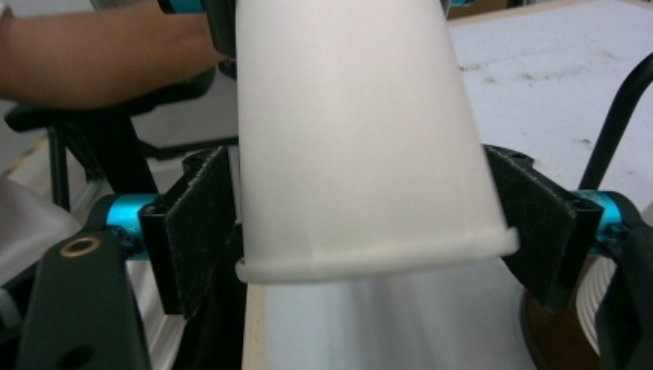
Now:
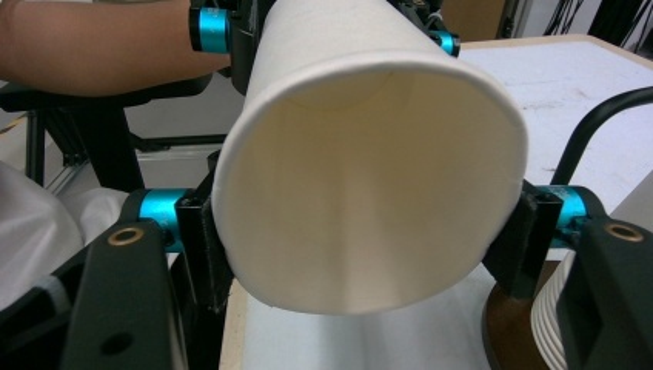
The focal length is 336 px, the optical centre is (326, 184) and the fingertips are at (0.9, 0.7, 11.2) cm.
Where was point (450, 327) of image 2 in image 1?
[485, 323]
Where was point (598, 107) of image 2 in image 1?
[641, 65]
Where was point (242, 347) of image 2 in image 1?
[263, 356]
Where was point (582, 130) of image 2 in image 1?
[627, 91]
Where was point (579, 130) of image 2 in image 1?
[623, 92]
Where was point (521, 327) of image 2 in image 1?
[565, 317]
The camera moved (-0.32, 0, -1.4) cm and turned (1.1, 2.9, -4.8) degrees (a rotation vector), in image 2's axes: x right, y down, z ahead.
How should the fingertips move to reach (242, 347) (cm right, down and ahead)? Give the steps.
In image 1: (263, 356)
Lens distortion: small
With the camera's turn undone = (263, 356) rotated by (-1.1, -2.9, 4.8) degrees = (230, 360)
Shift in y = 360 - 347 = 13 px
Pixels from centre = 360 - 184 = 176 px
Depth = (focal length · move down - pixels from centre · move ahead) / shift = (336 · 0 - 176 · (-1.4)) / 13 = (0 - (-246.4)) / 13 = 246.4 / 13 = 19.0 cm
Right of the camera = (x - centre x) · depth / focal length = (242 - 326) · 19.0 / 336 = -4.8 cm
Down from the camera = (y - centre y) · depth / focal length = (347 - 184) · 19.0 / 336 = 9.2 cm
From the fingertips = (right, down, depth) - fingertips = (-4.8, 9.2, 19.0) - (0.9, 0.7, 11.2) = (-5.7, 8.5, 7.8) cm
Between the fingers? no
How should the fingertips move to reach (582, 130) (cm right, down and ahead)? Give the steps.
In image 1: (627, 91)
Lens distortion: small
With the camera's turn undone = (627, 91) rotated by (-1.1, -2.9, 4.8) degrees = (603, 125)
Shift in x = 603 - 582 = 21 px
Pixels from centre = 603 - 326 = 277 px
Depth = (focal length · move right - pixels from centre · move ahead) / shift = (336 · (-0.32) - 277 · (-1.4)) / 21 = (-107.52 - (-387.8)) / 21 = 280.28 / 21 = 13.3 cm
Right of the camera ≈ 10.3 cm
Down from the camera ≈ -2.2 cm
From the fingertips = (right, down, depth) - fingertips = (10.3, -2.2, 13.3) - (0.9, 0.7, 11.2) = (9.4, -2.9, 2.1) cm
Between the fingers? no
